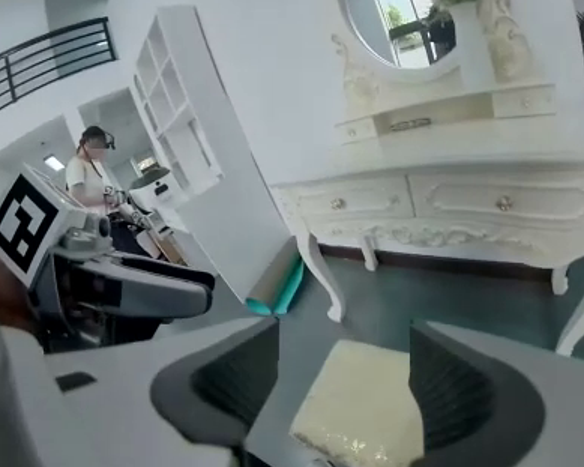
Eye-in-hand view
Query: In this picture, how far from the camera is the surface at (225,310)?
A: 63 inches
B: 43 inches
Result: A: 63 inches
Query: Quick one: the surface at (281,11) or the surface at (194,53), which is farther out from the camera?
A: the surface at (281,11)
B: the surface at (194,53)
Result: B: the surface at (194,53)
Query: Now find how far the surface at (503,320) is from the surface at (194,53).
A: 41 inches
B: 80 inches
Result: B: 80 inches
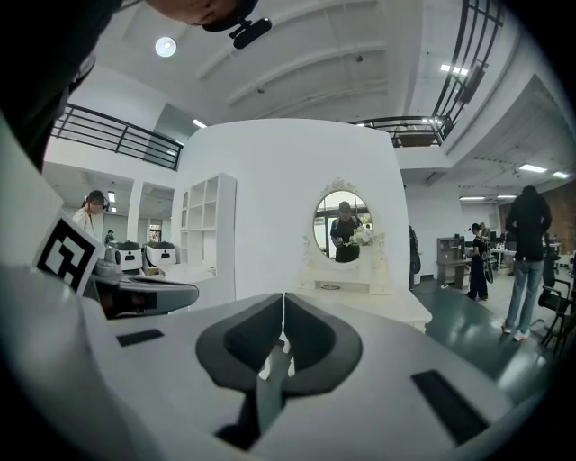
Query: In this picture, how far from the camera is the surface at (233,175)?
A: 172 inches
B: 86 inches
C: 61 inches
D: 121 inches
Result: C: 61 inches
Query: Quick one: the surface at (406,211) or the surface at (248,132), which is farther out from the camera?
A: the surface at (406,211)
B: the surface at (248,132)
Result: B: the surface at (248,132)
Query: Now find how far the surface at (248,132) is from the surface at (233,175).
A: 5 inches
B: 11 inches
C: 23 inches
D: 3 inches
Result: C: 23 inches
